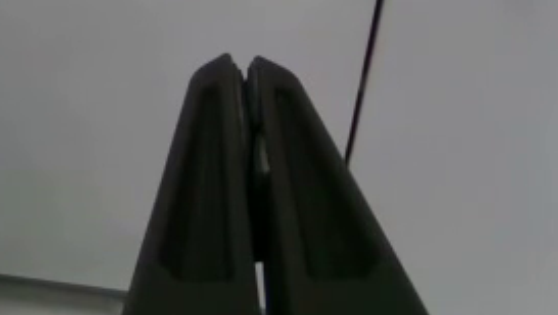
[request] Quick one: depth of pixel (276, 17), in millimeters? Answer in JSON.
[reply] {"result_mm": 403}
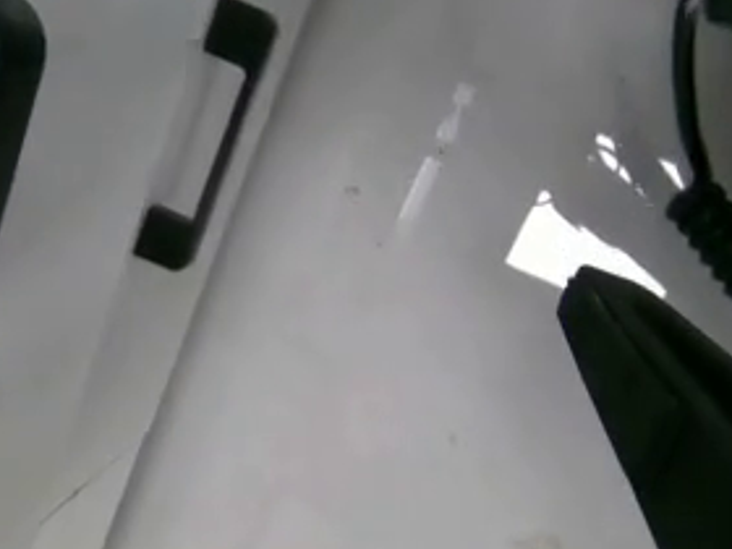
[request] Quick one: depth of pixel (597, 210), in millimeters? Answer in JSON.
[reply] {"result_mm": 504}
